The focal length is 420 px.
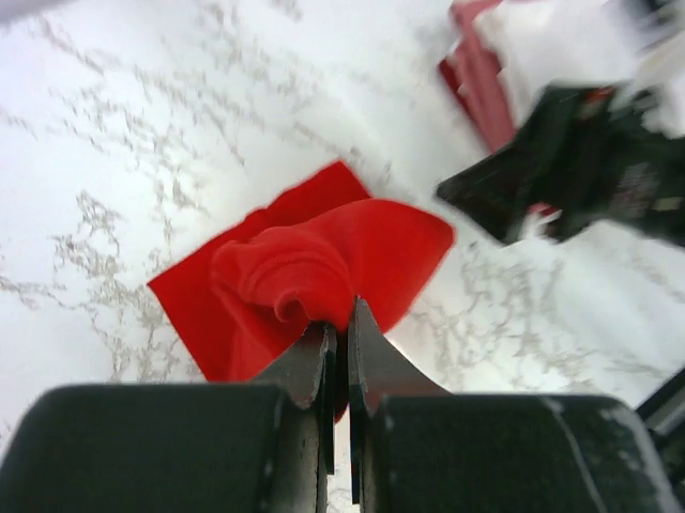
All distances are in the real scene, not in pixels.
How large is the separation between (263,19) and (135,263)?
317mm

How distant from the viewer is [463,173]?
0.991ft

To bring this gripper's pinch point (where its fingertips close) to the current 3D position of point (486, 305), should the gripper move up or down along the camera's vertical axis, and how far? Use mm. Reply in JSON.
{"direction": "down", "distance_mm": 30}

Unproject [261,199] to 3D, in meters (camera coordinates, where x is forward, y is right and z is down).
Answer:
(0.433, -0.090, -0.061)

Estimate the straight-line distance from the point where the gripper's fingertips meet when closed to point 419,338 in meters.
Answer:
0.283

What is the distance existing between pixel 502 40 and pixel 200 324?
394mm

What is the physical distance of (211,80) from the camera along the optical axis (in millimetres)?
460

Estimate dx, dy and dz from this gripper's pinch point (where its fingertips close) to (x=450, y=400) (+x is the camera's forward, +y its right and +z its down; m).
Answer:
(-0.116, 0.010, -0.007)

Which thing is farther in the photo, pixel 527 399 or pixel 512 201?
pixel 512 201

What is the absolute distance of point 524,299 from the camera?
43.9 cm

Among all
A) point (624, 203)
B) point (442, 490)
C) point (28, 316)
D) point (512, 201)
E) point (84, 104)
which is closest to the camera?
point (442, 490)

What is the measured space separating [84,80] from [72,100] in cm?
2.7

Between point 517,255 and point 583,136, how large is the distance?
0.228 meters

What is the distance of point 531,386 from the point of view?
41.7cm

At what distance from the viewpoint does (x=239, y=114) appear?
454 mm

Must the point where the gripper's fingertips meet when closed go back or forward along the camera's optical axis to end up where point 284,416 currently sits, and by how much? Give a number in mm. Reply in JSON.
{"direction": "back", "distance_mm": 110}

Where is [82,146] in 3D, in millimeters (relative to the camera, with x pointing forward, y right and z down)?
(424, -272, -114)

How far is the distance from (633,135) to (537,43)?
0.687 feet

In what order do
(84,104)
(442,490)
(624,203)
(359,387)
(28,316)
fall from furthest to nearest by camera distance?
(84,104) > (28,316) > (624,203) > (359,387) > (442,490)

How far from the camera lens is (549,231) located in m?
0.273

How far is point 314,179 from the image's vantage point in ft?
1.441

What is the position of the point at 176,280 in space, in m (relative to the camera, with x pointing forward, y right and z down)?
(0.399, -0.165, 0.021)

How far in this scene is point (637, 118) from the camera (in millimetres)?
245

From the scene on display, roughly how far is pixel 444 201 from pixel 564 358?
234 millimetres

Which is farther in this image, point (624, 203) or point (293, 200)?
point (293, 200)

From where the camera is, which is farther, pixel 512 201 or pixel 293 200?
pixel 293 200

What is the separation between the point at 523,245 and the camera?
1.491 ft
